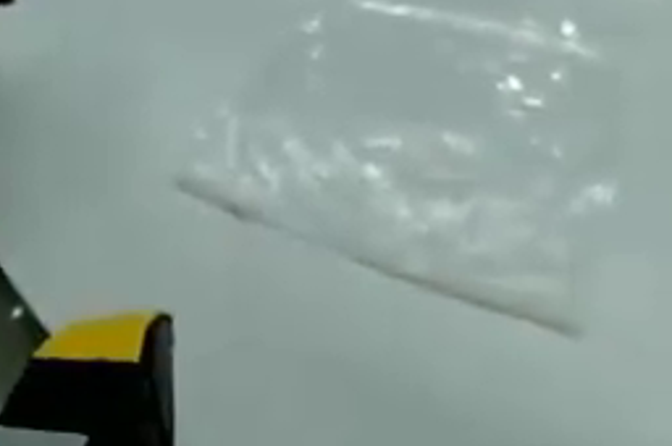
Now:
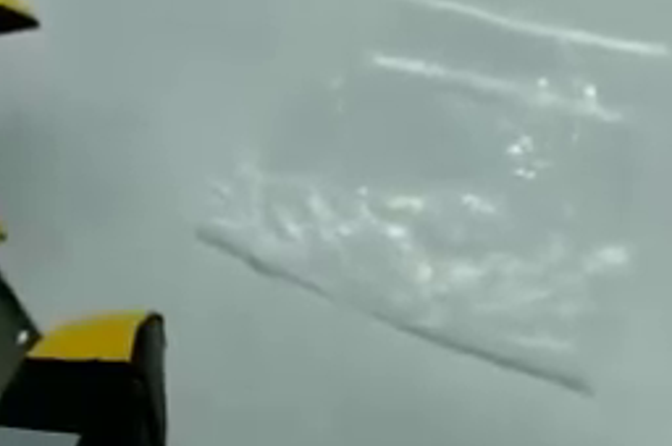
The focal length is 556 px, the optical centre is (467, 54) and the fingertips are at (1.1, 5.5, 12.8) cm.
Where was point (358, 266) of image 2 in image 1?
[336, 208]
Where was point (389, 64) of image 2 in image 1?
[369, 7]
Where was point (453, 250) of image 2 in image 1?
[433, 190]
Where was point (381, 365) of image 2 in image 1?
[361, 310]
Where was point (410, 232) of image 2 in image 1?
[389, 171]
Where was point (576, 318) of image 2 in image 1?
[561, 259]
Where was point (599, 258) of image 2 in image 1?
[584, 197]
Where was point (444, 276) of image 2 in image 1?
[424, 216]
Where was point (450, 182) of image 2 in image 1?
[429, 120]
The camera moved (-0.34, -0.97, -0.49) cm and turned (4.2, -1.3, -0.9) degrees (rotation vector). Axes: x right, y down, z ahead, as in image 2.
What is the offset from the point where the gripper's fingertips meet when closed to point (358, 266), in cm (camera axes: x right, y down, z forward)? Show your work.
Match in image 1: (336, 208)
Lens distortion: too large to triangulate
Depth ≈ 19.9 cm
Right of the camera ≈ -4.2 cm
Down from the camera ≈ 8.1 cm
Offset = (right, down, depth) − fingertips = (-4.2, 8.1, 19.9) − (1.1, 5.5, 12.8) = (-5.3, 2.6, 7.1) cm
If I closed now, would that point be between the fingertips? no
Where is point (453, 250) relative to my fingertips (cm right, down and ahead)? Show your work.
Match in image 1: (433, 190)
Lens distortion: too large to triangulate
Depth ≈ 20.5 cm
Right of the camera ≈ -0.5 cm
Down from the camera ≈ 7.6 cm
Offset = (right, down, depth) − fingertips = (-0.5, 7.6, 20.5) − (1.1, 5.5, 12.8) = (-1.6, 2.1, 7.7) cm
If I closed now, would that point be between the fingertips? no
